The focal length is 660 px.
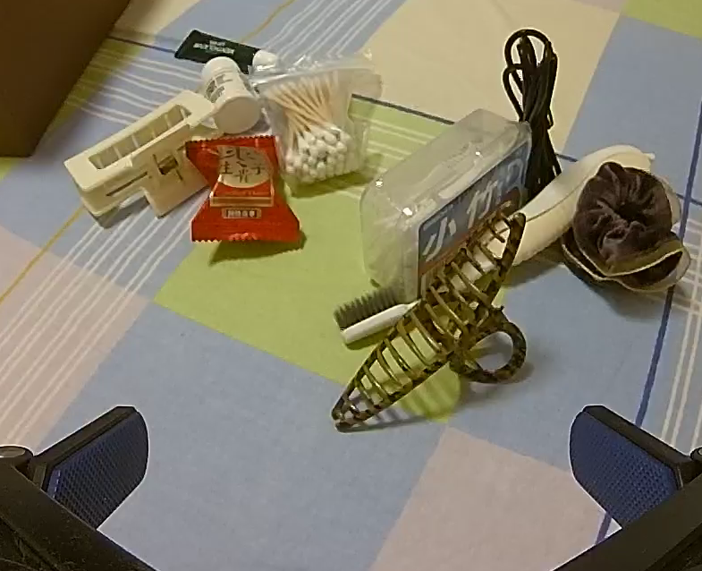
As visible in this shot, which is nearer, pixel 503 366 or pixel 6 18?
pixel 503 366

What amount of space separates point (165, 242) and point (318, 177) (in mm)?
86

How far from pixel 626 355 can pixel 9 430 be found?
0.920ft

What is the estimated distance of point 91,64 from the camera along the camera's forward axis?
0.432 metres

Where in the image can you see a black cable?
(534, 89)

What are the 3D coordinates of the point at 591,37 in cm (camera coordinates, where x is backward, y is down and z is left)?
(-42.3, -17.2, -16.8)

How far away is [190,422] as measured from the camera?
0.900ft

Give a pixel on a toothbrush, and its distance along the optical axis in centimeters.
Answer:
[377, 317], 28.9 centimeters

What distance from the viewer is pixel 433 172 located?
276 mm

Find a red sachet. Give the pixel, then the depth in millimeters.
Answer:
(241, 196), 315 millimeters

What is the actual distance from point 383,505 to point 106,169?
215 millimetres

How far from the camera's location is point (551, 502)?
0.247 metres

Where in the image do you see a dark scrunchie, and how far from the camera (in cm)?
[623,223], 28.2 cm

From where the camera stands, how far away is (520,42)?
0.269 metres

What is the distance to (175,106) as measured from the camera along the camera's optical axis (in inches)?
14.09

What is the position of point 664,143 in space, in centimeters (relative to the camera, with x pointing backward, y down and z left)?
(-36.1, -8.3, -18.7)

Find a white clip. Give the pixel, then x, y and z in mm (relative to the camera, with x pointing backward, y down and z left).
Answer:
[140, 165], at (-324, -60, 107)

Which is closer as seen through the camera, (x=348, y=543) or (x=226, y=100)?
(x=348, y=543)

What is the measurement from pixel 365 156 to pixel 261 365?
0.127 meters

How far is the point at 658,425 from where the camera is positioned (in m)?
0.262

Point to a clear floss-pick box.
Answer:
(444, 196)

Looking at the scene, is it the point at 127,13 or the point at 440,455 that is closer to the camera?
the point at 440,455

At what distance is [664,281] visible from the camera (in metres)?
0.287
